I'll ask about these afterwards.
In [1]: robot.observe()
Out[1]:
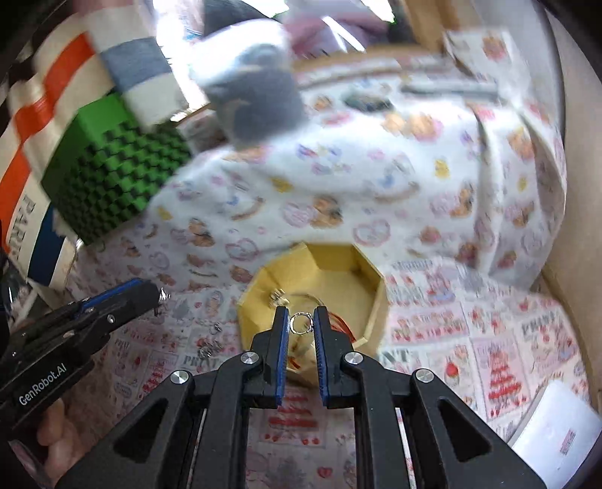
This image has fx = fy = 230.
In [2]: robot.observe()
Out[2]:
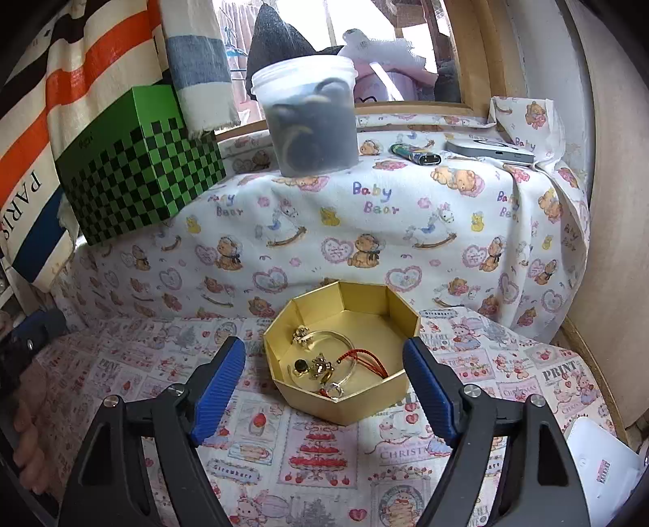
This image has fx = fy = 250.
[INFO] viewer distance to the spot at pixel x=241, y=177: 24.2cm
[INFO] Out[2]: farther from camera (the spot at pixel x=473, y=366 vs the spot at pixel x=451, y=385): the spot at pixel x=473, y=366
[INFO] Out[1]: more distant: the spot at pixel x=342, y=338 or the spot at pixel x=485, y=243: the spot at pixel x=485, y=243
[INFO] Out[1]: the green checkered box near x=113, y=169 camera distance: 15.1cm
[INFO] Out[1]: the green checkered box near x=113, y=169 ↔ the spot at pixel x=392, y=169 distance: 24.4cm
